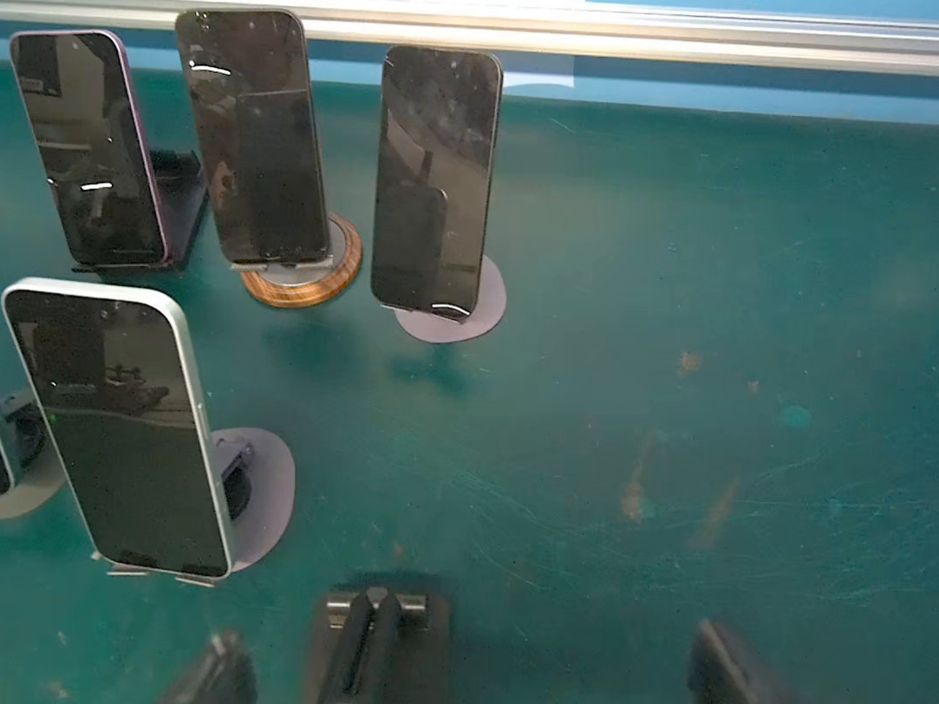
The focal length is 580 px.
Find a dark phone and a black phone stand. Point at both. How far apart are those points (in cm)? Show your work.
Dark phone: pixel (242, 48), depth ≈ 33.7 cm
Black phone stand: pixel (185, 203), depth ≈ 48.5 cm
Difference across the image ≈ 11.6 cm
Depth difference = 48.5 - 33.7 = 14.8 cm
Total distance = √(difference across the image² + depth difference²) = √(11.6² + 14.8²) = 18.8 cm
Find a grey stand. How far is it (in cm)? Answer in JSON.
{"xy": [445, 333], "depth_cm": 40.8}
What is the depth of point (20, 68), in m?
0.375
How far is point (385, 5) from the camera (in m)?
0.527
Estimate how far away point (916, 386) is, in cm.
37.5
